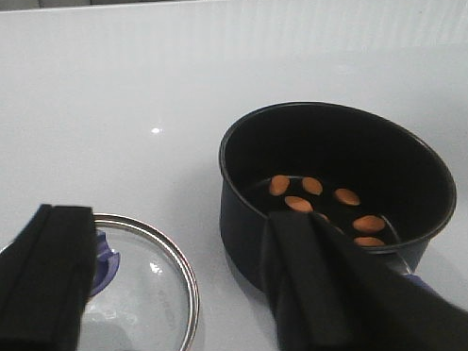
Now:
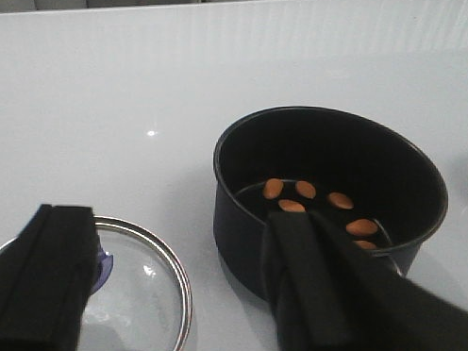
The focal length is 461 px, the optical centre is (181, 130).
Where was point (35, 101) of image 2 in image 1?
[39, 99]
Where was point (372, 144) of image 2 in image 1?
[379, 140]
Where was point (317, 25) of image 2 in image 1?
[322, 20]
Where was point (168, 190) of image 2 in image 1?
[173, 187]
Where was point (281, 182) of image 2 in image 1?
[287, 179]
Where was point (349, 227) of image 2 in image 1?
[356, 224]
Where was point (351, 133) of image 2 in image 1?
[358, 129]
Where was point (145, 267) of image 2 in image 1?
[152, 264]
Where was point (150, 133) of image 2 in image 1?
[155, 130]
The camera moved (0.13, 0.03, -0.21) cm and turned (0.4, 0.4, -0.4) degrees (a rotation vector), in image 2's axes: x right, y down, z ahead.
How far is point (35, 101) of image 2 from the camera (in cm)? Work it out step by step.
Same point in image 1: (39, 99)
Lens distortion: small
Without the rotation = (39, 99) rotated by (-0.4, -0.4, 0.4) degrees = (36, 101)
Parallax in x = 36 - 35 = 1 px, too small to triangulate
Depth by eye ≈ 58.5 cm
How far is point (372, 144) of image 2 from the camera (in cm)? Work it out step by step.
Same point in image 1: (379, 140)
Lens distortion: small
Without the rotation = (379, 140) rotated by (-0.4, -0.4, 0.4) degrees = (375, 145)
Parallax in x = 375 - 372 = 3 px, too small to triangulate
Depth by eye ≈ 40.1 cm
